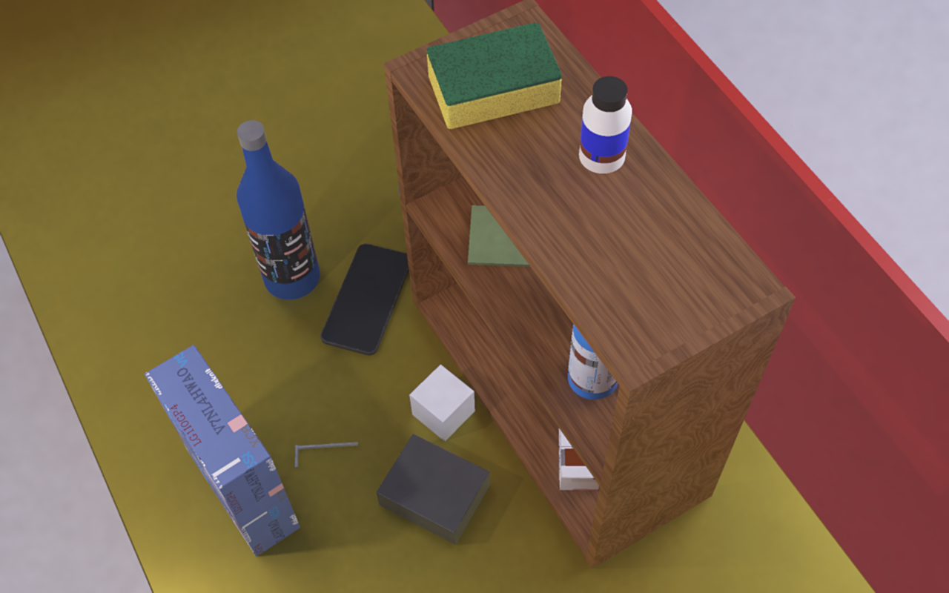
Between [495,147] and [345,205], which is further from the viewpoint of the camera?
[345,205]

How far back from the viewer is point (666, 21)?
1637 millimetres

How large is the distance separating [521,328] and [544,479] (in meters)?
0.236

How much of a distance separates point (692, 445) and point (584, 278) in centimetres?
26.3

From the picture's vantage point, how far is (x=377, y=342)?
1482 millimetres

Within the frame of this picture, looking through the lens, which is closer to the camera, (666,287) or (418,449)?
(666,287)

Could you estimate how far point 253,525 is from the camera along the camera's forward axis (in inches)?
50.29

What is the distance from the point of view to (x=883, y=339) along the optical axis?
1.483m

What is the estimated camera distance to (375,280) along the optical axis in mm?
1531

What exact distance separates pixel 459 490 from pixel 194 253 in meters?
0.514

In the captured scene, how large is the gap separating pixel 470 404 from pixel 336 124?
50.9 cm

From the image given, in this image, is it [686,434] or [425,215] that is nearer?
[686,434]

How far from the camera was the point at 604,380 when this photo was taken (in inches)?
45.29

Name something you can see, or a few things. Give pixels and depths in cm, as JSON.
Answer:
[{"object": "box", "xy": [434, 488], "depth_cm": 134.1}, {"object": "hex key", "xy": [318, 447], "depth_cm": 141.2}]

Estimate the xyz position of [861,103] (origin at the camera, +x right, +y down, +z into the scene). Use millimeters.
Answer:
(890, -444, 2656)

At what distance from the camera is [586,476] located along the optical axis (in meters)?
1.334

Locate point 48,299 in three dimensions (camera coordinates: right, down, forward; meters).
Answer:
(-0.565, 0.004, 1.534)

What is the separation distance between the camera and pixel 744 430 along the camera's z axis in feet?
4.652
